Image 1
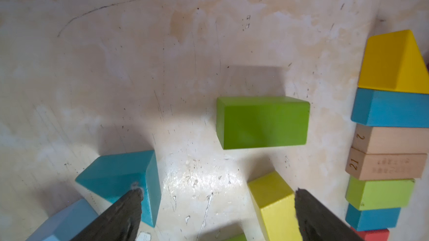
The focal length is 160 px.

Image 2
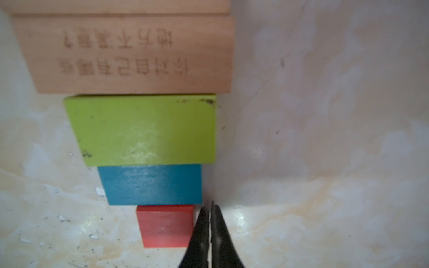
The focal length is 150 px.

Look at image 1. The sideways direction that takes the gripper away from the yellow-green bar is left.
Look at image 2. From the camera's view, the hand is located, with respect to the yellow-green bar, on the right.
